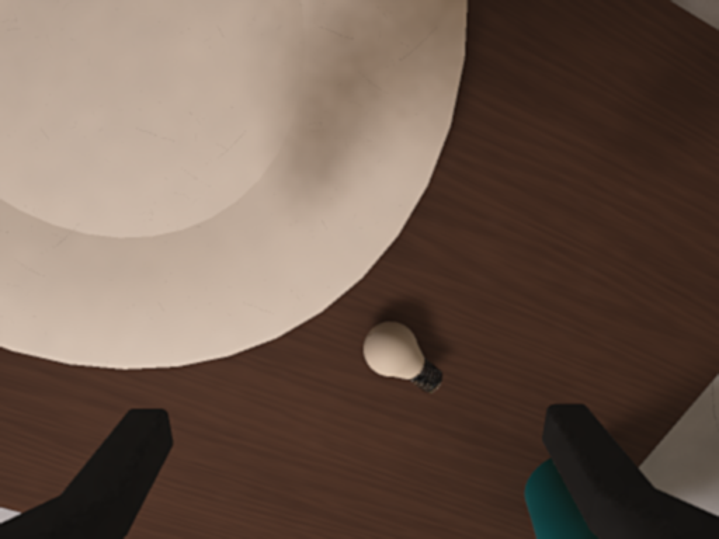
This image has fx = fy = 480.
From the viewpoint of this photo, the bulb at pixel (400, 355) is 19.0 cm away.
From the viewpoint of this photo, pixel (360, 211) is 17.5 cm away.
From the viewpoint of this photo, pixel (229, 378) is 21.6 cm away.
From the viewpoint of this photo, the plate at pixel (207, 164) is 17.5 cm away.
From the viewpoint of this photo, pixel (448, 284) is 20.2 cm away.
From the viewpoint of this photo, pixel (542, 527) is 22.1 cm away.
